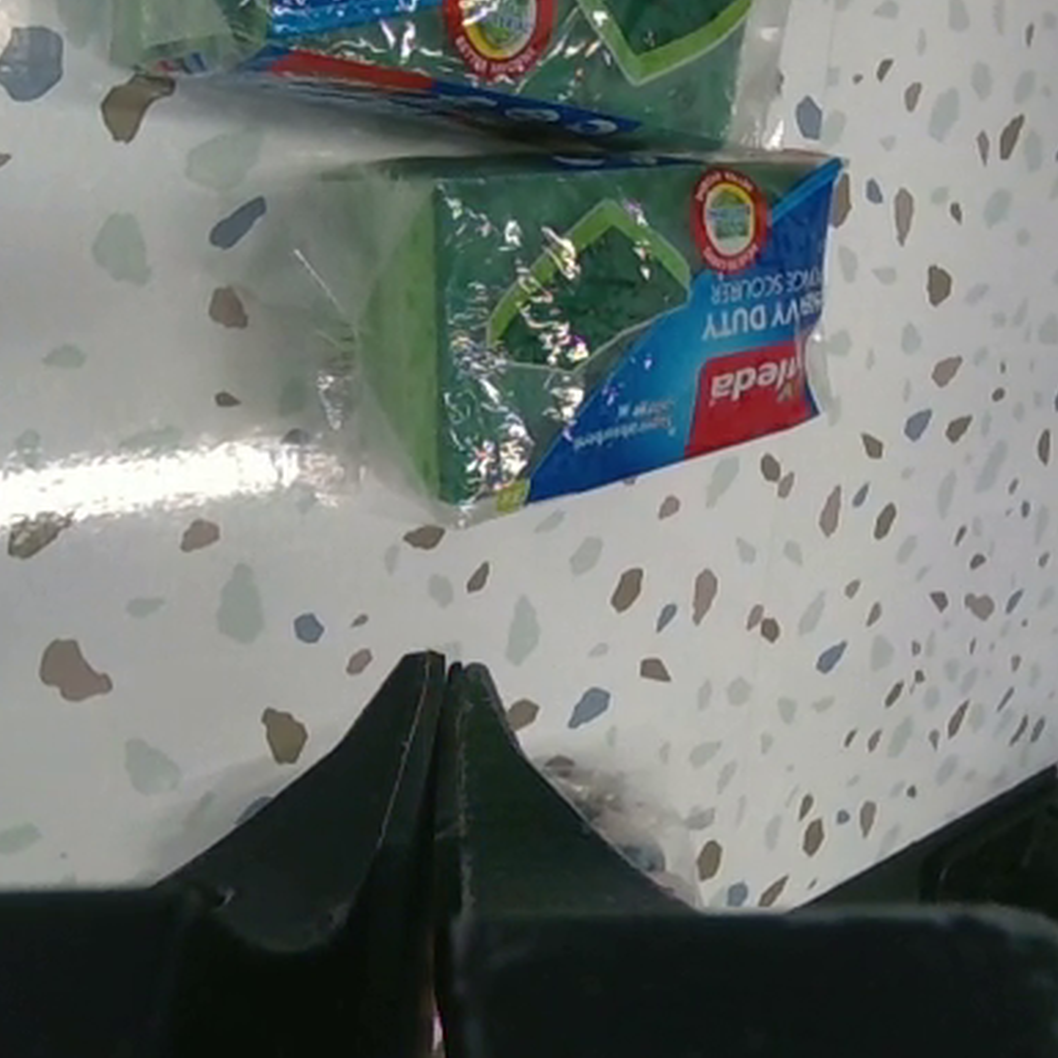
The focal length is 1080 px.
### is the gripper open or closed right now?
it's closed, with the two finger tips basically together.

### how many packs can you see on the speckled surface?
there are two packs, one of them cut off by the top edge.

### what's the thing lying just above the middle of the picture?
it's a plastic-wrapped pack of vileda heavy duty sponge scourers.

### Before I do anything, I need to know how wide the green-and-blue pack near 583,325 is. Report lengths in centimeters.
7.0 cm

